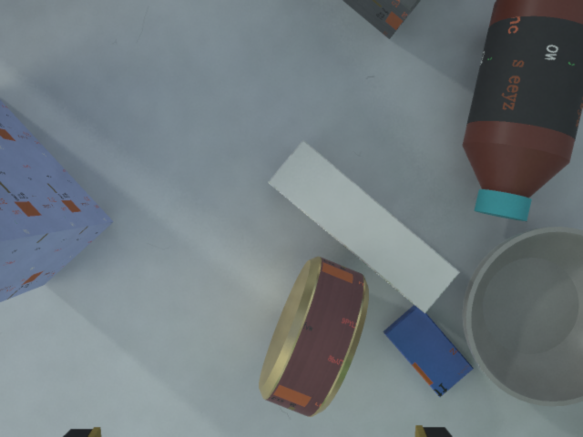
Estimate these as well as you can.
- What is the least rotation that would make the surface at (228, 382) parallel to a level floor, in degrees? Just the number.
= 0
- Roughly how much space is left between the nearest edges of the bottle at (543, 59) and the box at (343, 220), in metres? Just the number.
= 0.04
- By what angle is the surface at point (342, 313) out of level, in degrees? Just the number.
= 34
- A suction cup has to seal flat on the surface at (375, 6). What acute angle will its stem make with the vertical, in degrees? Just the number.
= 90
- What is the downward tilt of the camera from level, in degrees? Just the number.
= 87
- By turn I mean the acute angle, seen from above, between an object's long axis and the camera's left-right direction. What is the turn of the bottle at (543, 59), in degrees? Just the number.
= 78
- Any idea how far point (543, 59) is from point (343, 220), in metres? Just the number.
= 0.14
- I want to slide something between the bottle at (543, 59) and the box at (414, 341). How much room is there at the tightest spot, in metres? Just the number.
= 0.07
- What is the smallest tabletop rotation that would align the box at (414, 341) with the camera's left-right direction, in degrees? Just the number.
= 49
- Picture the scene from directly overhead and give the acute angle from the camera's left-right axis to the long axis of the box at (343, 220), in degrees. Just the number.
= 40
